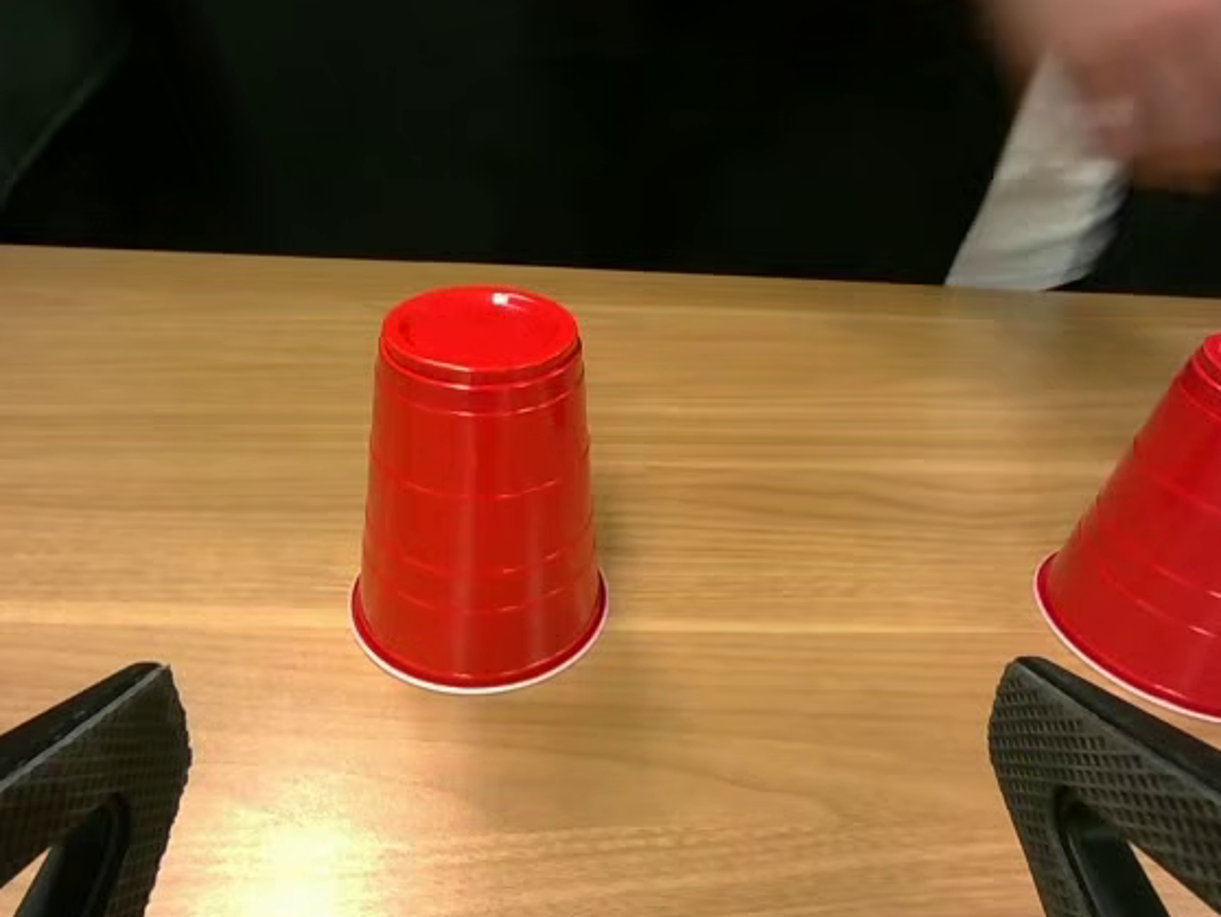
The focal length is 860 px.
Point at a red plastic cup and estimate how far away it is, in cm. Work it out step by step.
Position in the image: (478, 589)
Opposite edges: (478, 287), (478, 690)
Span in the image = 690 - 287 = 403 px
Physical span: about 13.5 cm
Distance from the camera = focal length * physical span / span in the image = 860 * 13.5 / 403 = 28.8 cm
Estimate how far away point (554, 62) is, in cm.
61.6
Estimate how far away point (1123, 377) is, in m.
0.526
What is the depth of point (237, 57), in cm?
60.4
